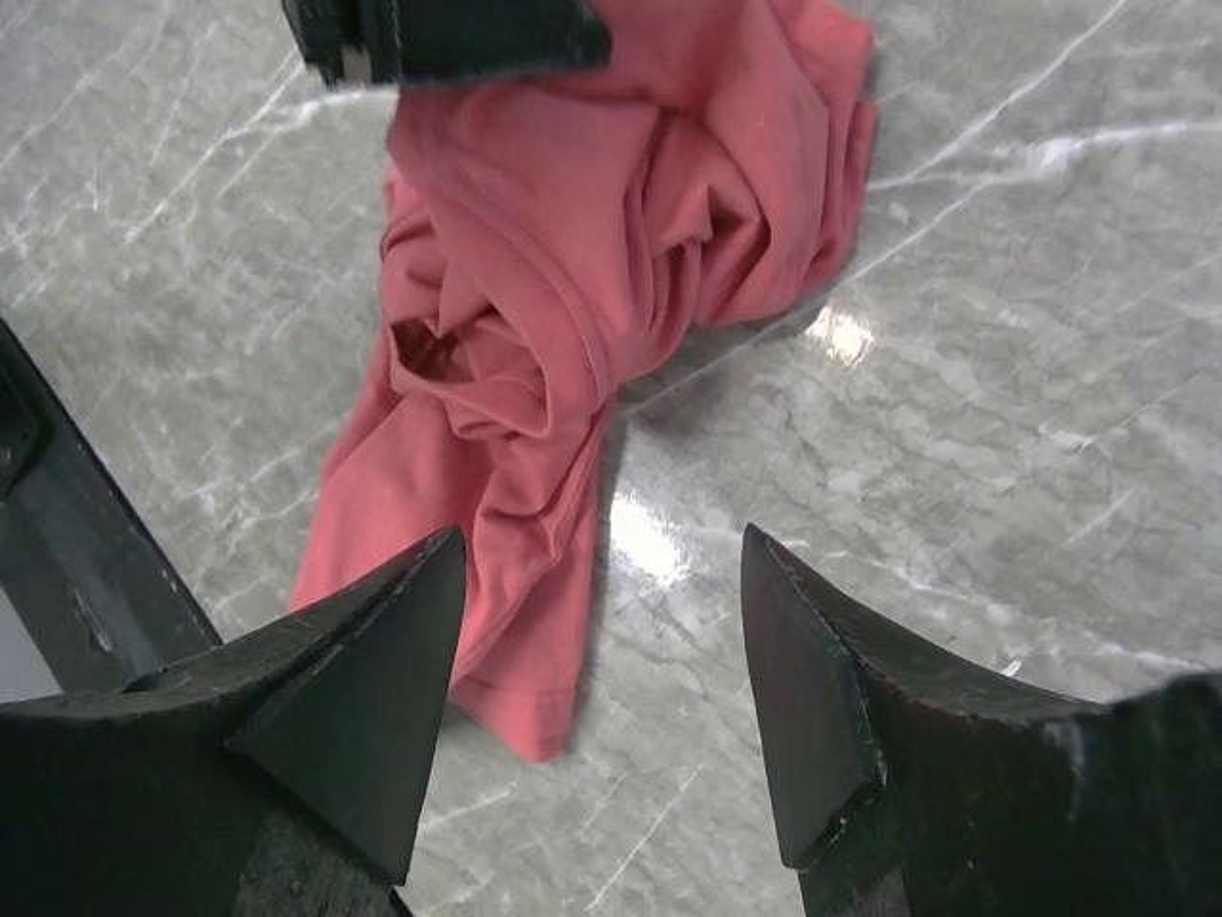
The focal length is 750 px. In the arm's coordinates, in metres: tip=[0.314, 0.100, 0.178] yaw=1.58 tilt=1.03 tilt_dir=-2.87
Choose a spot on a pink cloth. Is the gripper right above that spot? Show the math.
Pink cloth: at (583, 214)
Where the gripper would land: (783, 537)
Gap right in the picture ≈ -0.045 m
Gap up in the picture ≈ 0.106 m
Picture right, in the arm's axes = (cos(yaw), sin(yaw)) = (cos(1.58), sin(1.58)) = (-0.009, 1.000)
Picture up, in the arm's axes = (-sin(yaw), cos(yaw)) = (-1.000, -0.009)
Move = gap right × picture right + gap up × picture up = -0.045 × (-0.009, 1.000) + 0.106 × (-1.000, -0.009) = (-0.106, -0.046) m
Goal = tip + move = (0.314, 0.100) + (-0.106, -0.046) = (0.208, 0.054) m
Distance to move = √((-0.106)² + (-0.046)²) = 0.116 m
Lined up (within 0.02 m)? 0.116 ≥ 0.02, so no
